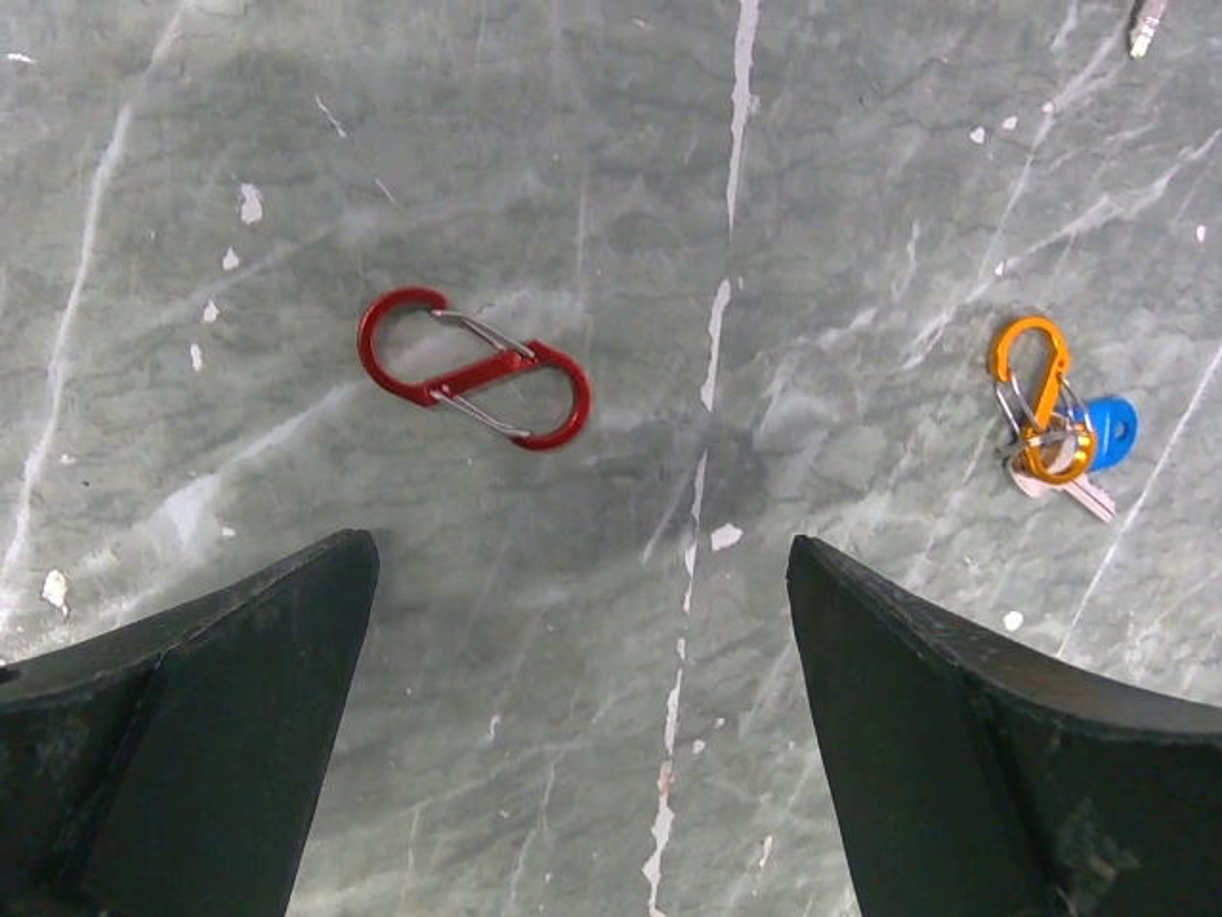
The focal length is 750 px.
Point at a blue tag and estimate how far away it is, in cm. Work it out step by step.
Position in the image: (1114, 419)
Opposite edges: (1111, 397), (1113, 464)
Size in the image = sqrt((1113 - 1111)**2 + (464 - 397)**2) = 67 px
Actual size ~ 2.1 cm
Distance = focal length * actual size / size in the image = 750 * 2.1 / 67 = 23.5 cm
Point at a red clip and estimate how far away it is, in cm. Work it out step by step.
Position in the image: (516, 358)
Opposite edges: (363, 316), (582, 424)
Size in the image = sqrt((582 - 363)**2 + (424 - 316)**2) = 244 px
Actual size ~ 5.1 cm
Distance = focal length * actual size / size in the image = 750 * 5.1 / 244 = 15.7 cm
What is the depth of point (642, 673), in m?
0.19
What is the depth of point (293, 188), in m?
0.14
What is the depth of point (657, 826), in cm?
20.6
